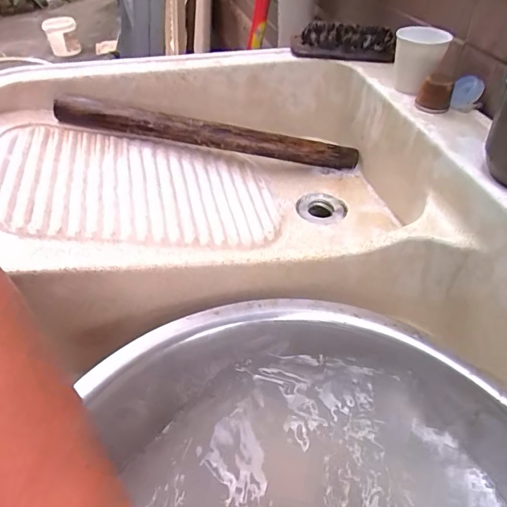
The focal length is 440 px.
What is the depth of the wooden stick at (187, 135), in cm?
58.7
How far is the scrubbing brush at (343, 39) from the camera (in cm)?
60.7
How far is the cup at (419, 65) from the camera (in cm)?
52.4
